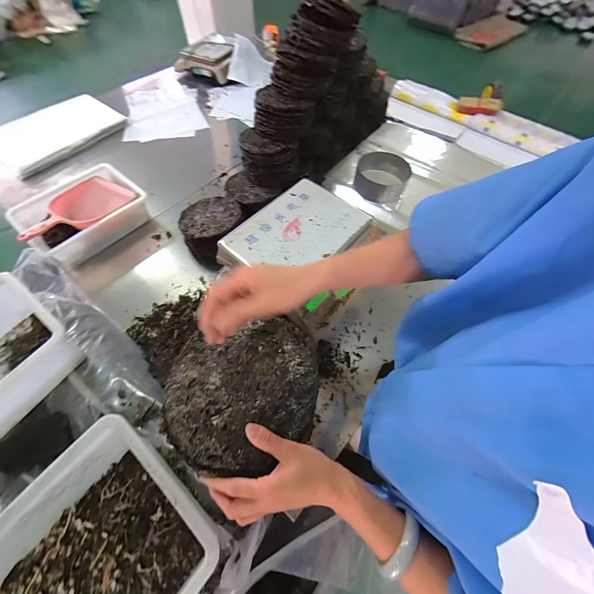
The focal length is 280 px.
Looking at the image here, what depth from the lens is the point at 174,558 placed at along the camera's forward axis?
1.349ft

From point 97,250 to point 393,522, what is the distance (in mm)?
973

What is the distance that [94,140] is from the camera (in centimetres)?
103.9

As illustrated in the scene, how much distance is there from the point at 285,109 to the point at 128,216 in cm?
56.8

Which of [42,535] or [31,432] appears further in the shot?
[31,432]

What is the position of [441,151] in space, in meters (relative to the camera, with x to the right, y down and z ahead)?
(0.590, -0.595, 1.138)

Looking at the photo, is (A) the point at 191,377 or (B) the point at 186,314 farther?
(B) the point at 186,314

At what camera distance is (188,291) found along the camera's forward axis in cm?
81.0

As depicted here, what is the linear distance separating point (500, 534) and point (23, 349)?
803 millimetres

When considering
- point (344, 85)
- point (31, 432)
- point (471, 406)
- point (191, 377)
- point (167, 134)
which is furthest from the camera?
point (167, 134)

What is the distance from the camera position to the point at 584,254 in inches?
8.04

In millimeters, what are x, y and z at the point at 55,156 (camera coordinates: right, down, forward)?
(-875, -508, 1009)

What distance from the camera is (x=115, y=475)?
46.7 cm

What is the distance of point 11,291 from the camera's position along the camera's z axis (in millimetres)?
585

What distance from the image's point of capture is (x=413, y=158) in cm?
109.0

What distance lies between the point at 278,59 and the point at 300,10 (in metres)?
0.158

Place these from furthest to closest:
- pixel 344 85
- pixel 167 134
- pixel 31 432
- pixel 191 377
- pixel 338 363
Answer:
pixel 167 134 > pixel 344 85 > pixel 338 363 > pixel 31 432 > pixel 191 377

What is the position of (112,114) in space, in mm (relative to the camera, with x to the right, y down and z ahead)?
(-755, -749, 1141)

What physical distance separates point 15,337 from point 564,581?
2.875 feet

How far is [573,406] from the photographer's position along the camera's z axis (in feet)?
0.569

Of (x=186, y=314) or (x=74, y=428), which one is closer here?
(x=74, y=428)

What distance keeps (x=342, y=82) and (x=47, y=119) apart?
1.166m

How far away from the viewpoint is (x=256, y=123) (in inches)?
32.52
